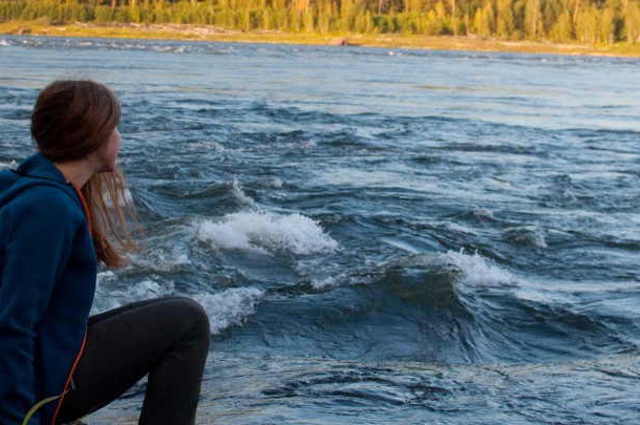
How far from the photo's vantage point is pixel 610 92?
42.2m

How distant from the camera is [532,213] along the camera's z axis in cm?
1342

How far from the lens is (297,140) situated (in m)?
20.0

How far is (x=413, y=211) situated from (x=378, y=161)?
4.77 meters

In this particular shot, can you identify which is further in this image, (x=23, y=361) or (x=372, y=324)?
(x=372, y=324)

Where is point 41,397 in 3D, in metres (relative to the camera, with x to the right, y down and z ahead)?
(-0.90, 0.60, 3.40)

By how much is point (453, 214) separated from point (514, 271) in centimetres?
285

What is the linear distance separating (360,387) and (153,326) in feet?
9.30

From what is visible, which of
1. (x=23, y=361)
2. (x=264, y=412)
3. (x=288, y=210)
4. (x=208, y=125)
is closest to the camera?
(x=23, y=361)

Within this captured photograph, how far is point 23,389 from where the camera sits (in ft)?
10.7

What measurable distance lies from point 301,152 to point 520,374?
460 inches

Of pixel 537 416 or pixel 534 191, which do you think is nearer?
pixel 537 416

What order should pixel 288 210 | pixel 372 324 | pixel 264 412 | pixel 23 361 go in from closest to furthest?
pixel 23 361 → pixel 264 412 → pixel 372 324 → pixel 288 210

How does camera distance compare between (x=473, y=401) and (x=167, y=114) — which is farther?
(x=167, y=114)

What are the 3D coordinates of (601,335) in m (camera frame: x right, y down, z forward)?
(2.10, 0.92, 8.00)

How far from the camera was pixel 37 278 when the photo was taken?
10.6ft

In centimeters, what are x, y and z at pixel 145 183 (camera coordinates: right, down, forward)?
(-234, -39, 1414)

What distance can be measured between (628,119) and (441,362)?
23.4m

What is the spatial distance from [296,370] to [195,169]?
910cm

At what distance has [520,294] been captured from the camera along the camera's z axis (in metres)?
9.10

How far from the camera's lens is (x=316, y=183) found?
1485cm

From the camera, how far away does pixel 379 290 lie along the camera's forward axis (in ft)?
28.8

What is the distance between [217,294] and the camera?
8.45 meters
